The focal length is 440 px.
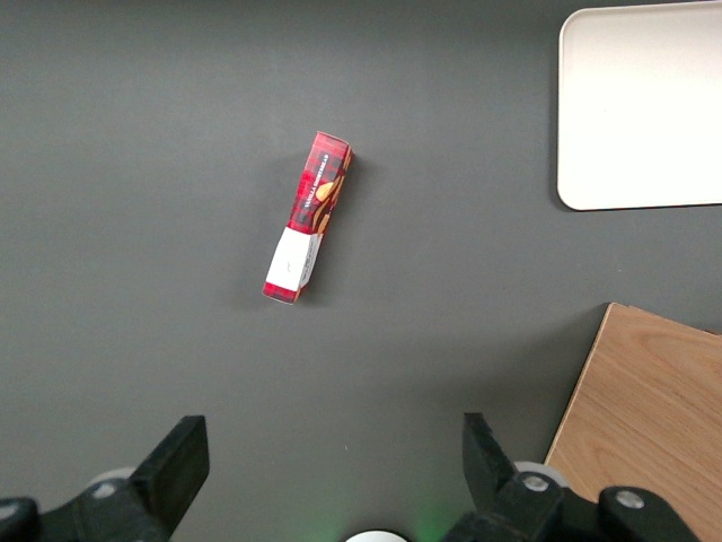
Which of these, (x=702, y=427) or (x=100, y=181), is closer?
(x=702, y=427)

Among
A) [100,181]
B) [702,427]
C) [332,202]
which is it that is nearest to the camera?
[702,427]

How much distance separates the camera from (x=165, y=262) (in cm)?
64.0

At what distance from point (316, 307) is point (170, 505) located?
1.729ft

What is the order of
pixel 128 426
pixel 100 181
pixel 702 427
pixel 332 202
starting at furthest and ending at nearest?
pixel 128 426 > pixel 100 181 > pixel 332 202 > pixel 702 427

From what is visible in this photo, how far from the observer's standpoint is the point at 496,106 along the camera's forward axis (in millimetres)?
606

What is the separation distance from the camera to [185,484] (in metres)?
0.130

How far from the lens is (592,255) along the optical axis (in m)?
0.634

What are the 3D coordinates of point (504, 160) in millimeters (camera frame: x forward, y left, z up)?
(616, -199, 164)

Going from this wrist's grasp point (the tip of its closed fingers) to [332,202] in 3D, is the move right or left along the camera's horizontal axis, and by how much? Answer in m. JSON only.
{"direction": "left", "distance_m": 0.030}

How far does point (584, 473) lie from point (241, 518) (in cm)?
52.1

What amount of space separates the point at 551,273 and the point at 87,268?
2.238 ft

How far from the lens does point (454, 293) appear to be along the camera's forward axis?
64.4 cm

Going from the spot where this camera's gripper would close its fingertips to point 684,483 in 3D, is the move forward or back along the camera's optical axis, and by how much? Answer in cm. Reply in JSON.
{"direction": "forward", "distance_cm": 28.7}

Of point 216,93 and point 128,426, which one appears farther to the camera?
point 128,426

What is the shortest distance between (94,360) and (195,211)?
0.281 m

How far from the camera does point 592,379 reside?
620 millimetres

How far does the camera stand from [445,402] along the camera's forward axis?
667mm

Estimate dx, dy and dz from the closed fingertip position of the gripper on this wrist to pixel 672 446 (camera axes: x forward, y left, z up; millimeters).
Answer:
(308, -347, -132)

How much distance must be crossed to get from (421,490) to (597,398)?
0.987 ft

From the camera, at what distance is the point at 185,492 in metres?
0.131

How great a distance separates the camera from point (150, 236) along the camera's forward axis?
63.4cm

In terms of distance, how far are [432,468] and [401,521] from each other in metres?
0.104

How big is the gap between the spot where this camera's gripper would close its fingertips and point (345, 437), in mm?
550

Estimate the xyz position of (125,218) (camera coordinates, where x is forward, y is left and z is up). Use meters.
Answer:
(0.631, 0.346, 0.085)

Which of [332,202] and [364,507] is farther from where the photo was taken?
[364,507]

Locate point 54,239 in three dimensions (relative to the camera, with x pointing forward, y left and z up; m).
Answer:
(0.636, 0.453, 0.054)
